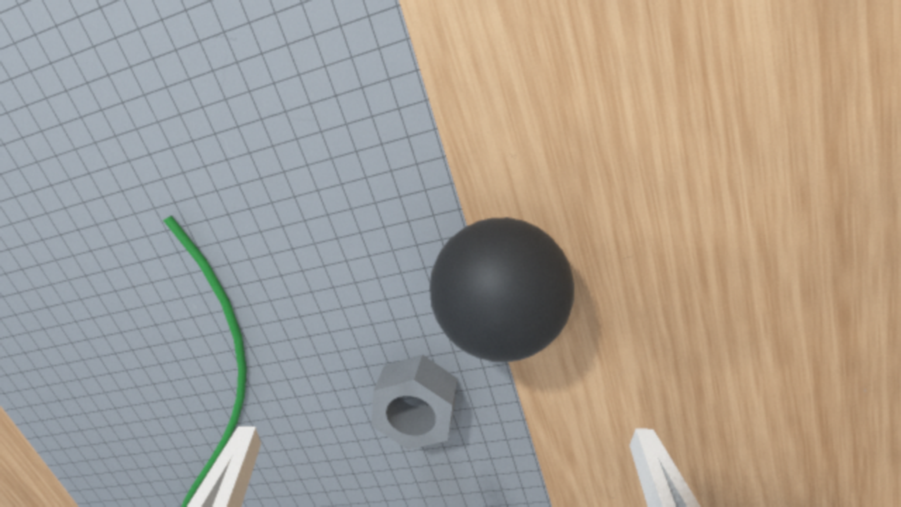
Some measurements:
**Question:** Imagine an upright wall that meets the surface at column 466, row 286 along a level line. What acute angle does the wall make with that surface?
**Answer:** 53 deg

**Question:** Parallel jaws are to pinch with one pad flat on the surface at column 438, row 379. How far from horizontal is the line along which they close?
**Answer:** 0 deg

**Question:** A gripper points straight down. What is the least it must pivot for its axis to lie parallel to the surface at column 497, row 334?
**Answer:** 83 deg

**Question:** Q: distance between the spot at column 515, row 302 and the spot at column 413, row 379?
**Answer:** 9 cm

